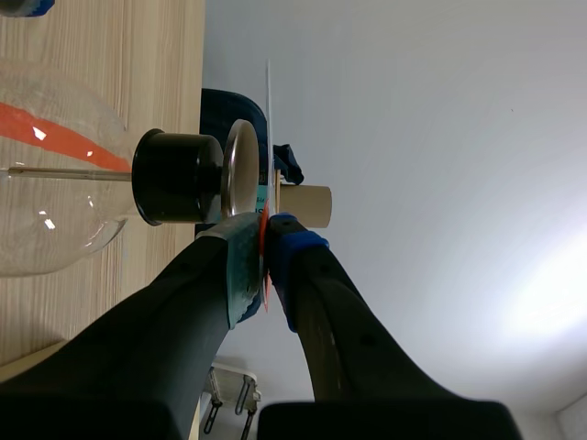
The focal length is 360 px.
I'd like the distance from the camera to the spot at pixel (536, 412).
Approx. 6.9 ft.
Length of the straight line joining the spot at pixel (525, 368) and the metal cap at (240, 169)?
Approx. 7.1 ft.
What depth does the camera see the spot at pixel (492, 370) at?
Approx. 6.0 ft.
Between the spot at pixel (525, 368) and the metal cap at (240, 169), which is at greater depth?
The spot at pixel (525, 368).
